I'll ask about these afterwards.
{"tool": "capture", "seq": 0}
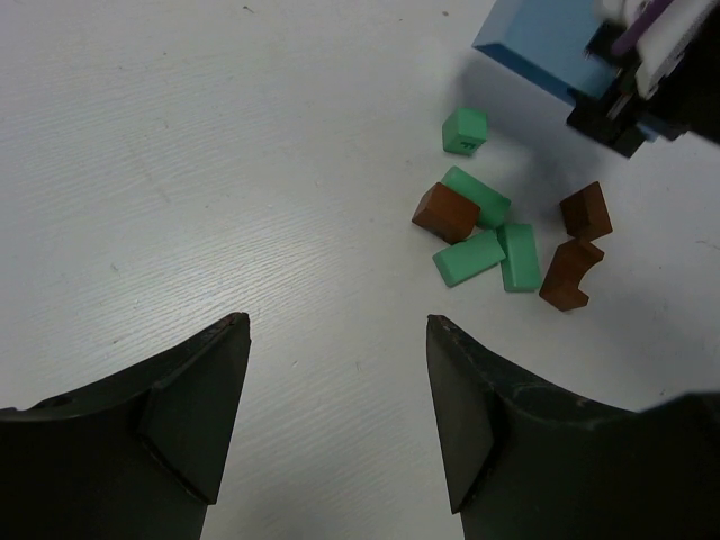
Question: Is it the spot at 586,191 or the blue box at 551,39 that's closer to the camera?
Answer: the blue box at 551,39

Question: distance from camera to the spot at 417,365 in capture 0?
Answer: 35.4 cm

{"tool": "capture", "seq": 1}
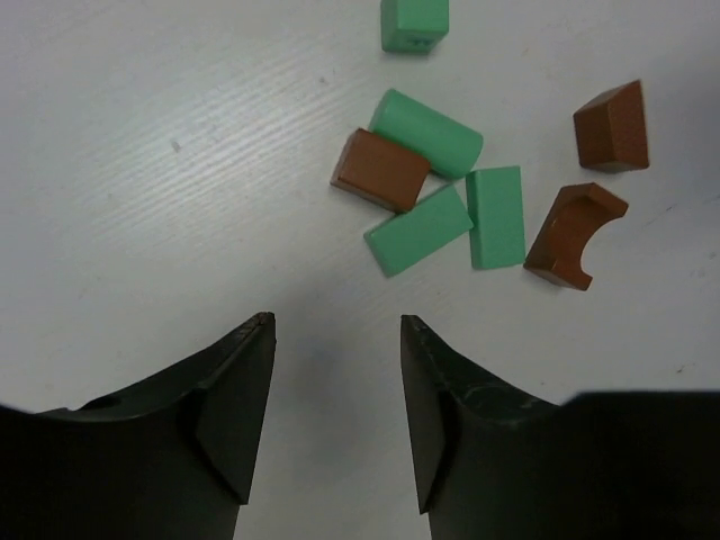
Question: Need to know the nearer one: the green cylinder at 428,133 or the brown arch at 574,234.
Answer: the green cylinder

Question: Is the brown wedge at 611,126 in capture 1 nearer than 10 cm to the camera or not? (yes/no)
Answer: no

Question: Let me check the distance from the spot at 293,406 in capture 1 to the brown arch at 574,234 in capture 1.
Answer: 20.6 cm

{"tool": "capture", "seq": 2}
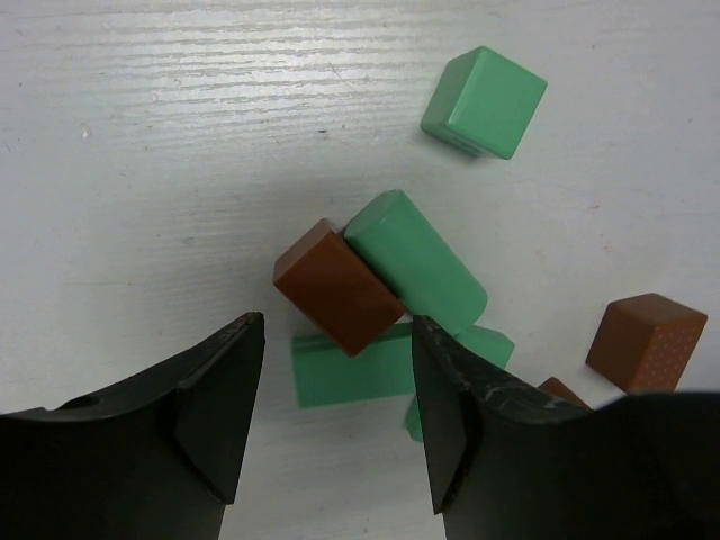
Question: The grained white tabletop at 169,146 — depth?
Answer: 17.0 cm

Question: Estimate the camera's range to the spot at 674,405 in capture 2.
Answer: 3.3 cm

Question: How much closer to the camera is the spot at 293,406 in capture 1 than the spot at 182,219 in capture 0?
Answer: 6.1 cm

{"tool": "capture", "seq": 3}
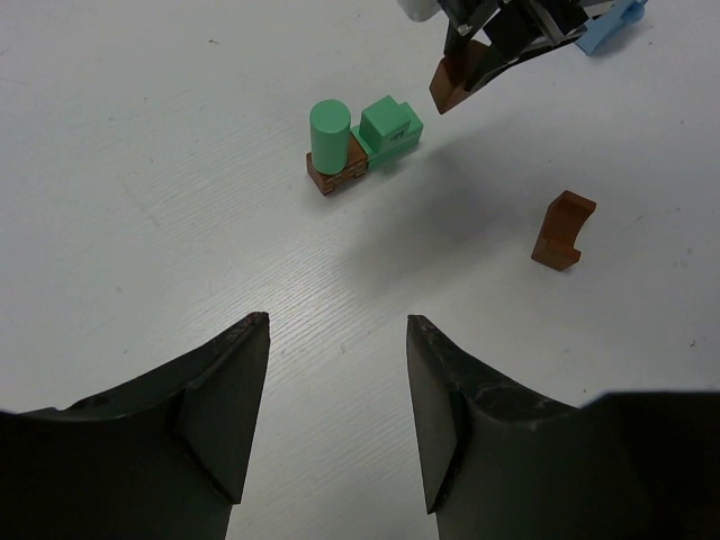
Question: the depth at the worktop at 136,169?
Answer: 39.0 cm

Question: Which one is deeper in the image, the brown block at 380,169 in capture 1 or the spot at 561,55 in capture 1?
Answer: the spot at 561,55 in capture 1

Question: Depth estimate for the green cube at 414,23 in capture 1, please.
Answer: 22.8 cm

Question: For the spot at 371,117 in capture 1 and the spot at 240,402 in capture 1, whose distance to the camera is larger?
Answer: the spot at 371,117 in capture 1

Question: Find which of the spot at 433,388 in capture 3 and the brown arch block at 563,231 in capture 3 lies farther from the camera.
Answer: the brown arch block at 563,231 in capture 3

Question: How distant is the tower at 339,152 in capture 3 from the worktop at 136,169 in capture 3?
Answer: 18.9 cm

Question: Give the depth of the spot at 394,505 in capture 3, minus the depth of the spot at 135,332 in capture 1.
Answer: 8.0 cm

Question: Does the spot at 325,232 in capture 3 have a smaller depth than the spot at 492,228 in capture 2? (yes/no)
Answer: no

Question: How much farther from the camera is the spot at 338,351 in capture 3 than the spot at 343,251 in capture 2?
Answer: 19.5 cm

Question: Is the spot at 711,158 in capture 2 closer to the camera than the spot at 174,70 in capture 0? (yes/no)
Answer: yes

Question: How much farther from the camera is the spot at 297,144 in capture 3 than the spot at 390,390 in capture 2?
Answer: 20.9 cm

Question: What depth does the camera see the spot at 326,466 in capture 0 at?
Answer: 31.6 cm

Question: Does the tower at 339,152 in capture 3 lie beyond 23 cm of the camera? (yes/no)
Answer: yes

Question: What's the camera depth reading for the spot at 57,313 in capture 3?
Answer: 35.1 cm

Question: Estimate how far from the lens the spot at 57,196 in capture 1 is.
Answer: 23.1 cm

